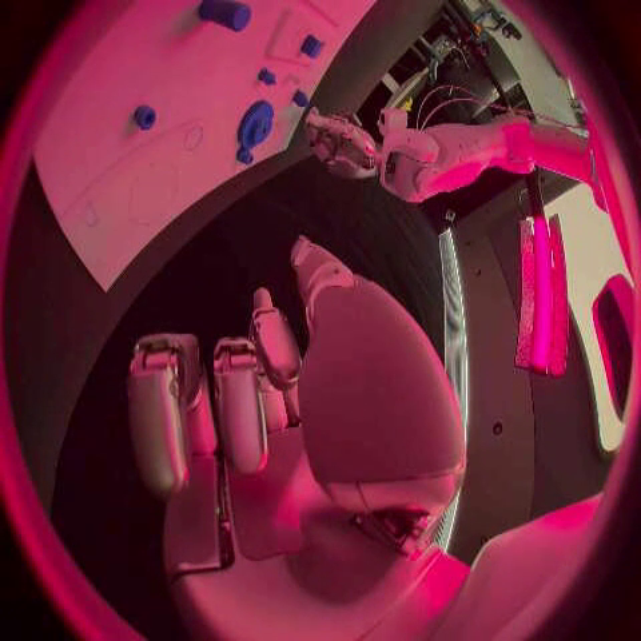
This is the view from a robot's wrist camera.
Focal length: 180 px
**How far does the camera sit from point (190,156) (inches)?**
approx. 5.4in

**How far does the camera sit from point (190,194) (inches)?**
approx. 7.1in

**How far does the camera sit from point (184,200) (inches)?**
approx. 7.1in

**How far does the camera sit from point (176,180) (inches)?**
approx. 5.6in

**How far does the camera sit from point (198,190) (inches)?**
approx. 7.5in

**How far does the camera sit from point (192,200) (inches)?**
approx. 7.7in

